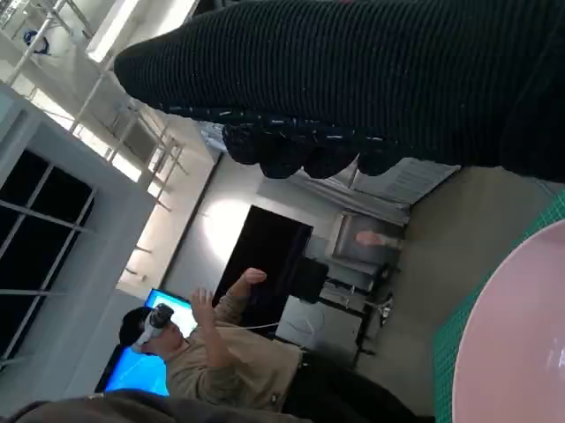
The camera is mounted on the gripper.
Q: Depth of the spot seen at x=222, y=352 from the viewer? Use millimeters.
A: approximately 1089 millimeters
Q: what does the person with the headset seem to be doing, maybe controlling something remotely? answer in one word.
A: teleoperation
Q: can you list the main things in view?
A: there's a black ribbed hand or glove, a person in a headset, a blue screen, a big dark screen, a pink round object on a green surface, and some metal railings.
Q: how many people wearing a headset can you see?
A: there's just one person wearing a headset.
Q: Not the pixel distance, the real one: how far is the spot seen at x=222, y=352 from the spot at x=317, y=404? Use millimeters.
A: approximately 335 millimeters
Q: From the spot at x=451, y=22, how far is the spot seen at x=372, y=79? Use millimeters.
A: approximately 18 millimeters
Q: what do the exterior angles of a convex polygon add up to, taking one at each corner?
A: they always add up to 360 degrees.
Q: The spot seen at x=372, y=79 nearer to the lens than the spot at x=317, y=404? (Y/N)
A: Y
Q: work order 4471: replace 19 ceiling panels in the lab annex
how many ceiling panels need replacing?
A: 19 ceiling panels
